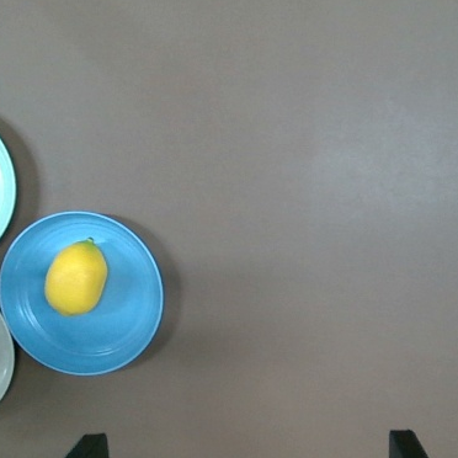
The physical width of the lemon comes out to 3.2 inches.
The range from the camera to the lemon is 20.5 inches.
